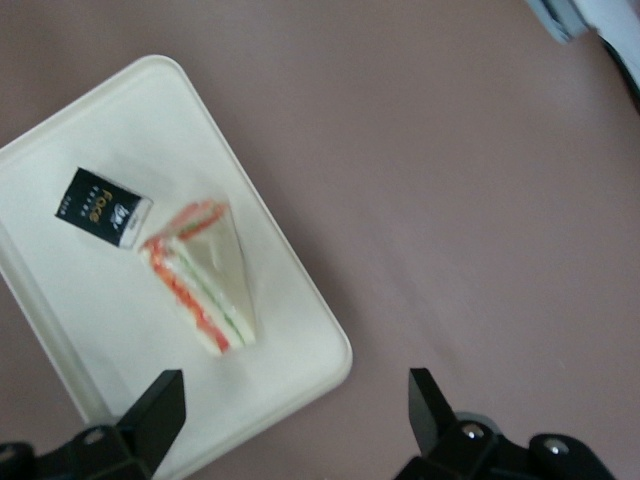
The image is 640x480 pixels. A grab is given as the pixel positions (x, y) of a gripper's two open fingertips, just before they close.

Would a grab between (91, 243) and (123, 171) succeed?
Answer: Yes

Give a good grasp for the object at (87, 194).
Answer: [[94, 242], [126, 176]]

